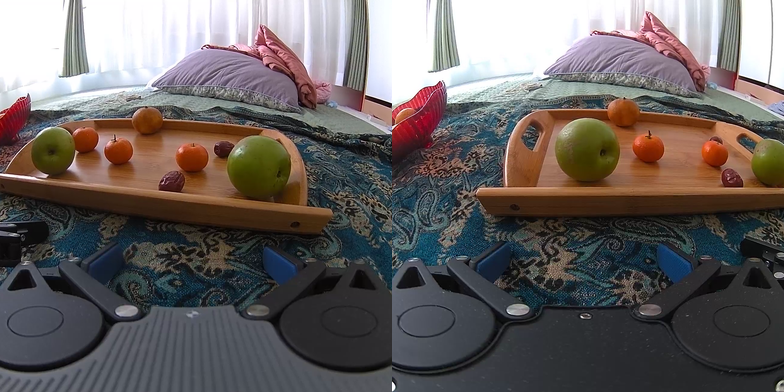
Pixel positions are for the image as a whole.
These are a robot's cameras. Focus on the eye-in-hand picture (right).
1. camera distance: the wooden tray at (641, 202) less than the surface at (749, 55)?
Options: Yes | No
Yes
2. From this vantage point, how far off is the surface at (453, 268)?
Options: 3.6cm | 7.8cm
7.8cm
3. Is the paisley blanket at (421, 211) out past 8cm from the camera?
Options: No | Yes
Yes
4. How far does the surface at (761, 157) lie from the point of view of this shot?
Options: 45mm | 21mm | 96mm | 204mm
204mm
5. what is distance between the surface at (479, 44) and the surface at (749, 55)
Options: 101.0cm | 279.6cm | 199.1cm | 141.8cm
199.1cm
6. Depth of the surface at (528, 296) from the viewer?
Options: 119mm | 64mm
119mm
